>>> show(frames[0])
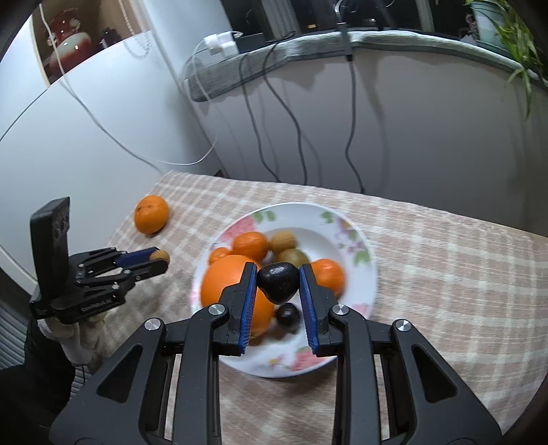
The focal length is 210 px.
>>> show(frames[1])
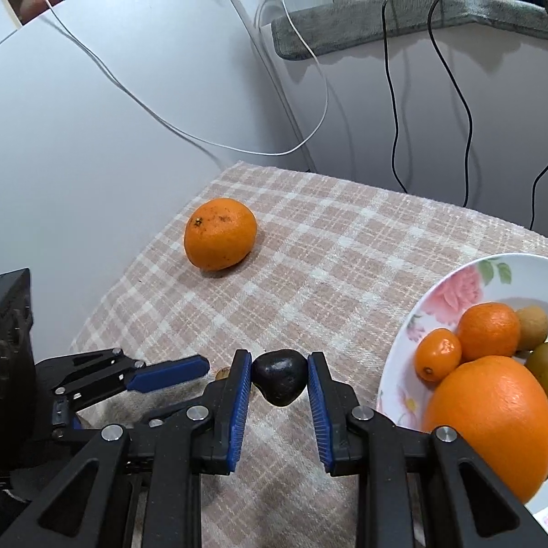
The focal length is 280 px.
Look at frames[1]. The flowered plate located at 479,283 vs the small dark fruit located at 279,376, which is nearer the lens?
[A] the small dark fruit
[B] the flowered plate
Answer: A
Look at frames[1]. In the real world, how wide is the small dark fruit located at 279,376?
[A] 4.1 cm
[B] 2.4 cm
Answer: B
